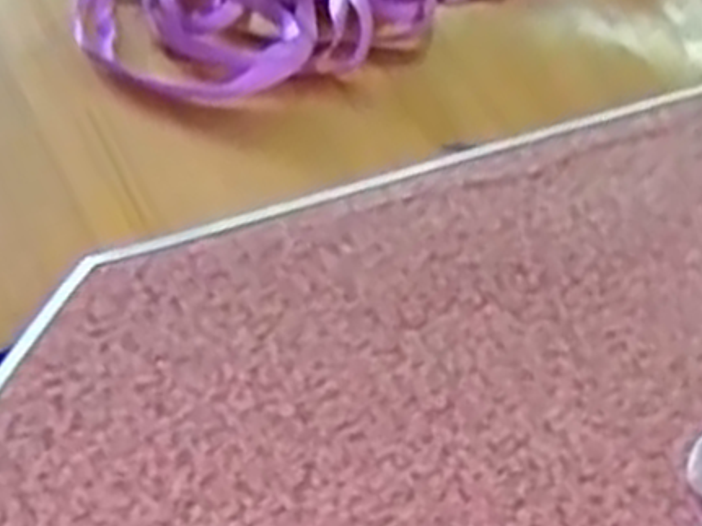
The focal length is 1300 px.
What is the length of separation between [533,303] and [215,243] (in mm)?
127

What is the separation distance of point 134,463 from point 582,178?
21.7 cm

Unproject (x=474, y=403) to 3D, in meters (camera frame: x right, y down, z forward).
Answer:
(0.045, 0.051, 0.469)

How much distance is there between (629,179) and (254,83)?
180mm

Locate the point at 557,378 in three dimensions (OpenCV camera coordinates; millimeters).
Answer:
(77, 43, 476)

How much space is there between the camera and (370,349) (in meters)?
0.48

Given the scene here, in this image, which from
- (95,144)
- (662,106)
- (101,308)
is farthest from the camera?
(95,144)

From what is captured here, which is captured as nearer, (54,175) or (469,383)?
(469,383)

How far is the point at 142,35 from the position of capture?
624 millimetres

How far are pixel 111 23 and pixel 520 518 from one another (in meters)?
0.33

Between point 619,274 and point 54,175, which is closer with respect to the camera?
point 619,274

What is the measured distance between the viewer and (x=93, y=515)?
1.438ft

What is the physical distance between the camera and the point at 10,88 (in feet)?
2.03

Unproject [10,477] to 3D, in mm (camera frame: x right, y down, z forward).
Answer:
(-116, 74, 449)

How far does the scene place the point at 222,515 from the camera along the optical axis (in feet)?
1.44

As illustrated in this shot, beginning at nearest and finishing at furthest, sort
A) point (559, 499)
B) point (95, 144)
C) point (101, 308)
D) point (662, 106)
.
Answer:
1. point (559, 499)
2. point (101, 308)
3. point (662, 106)
4. point (95, 144)

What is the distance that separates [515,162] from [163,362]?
0.559 feet

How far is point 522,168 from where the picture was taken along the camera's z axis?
539 millimetres

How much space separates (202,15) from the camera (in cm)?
62.0

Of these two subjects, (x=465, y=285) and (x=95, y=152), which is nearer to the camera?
(x=465, y=285)

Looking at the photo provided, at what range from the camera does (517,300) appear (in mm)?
501

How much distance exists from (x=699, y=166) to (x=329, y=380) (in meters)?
0.19

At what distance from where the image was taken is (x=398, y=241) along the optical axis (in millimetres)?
516
